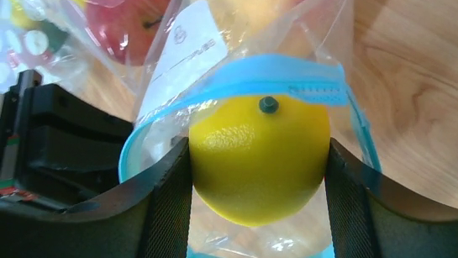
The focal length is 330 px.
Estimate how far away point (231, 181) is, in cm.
11.7
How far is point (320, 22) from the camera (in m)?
0.16
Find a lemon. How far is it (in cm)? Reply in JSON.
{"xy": [260, 149], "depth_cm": 11.4}
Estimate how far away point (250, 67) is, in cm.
10.9
